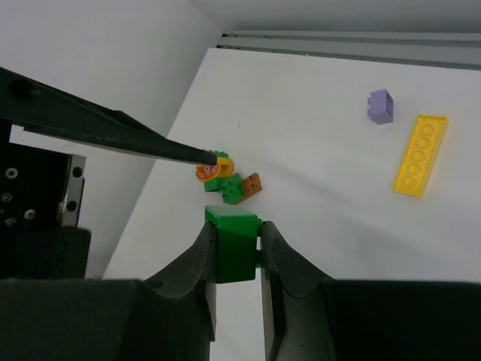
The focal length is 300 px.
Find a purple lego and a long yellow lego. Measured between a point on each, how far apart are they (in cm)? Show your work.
Purple lego: at (381, 103), depth ≈ 35.6 cm
Long yellow lego: at (430, 127), depth ≈ 33.5 cm
Difference in the image plane ≈ 5.7 cm
Depth difference = 35.6 - 33.5 = 2.1 cm
Straight-line distance = sqrt(difference in the image plane^2 + depth difference^2) = sqrt(5.7^2 + 2.1^2) = 6.1 cm
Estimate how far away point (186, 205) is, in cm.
60.8
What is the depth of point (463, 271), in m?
0.287
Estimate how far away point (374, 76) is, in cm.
40.6
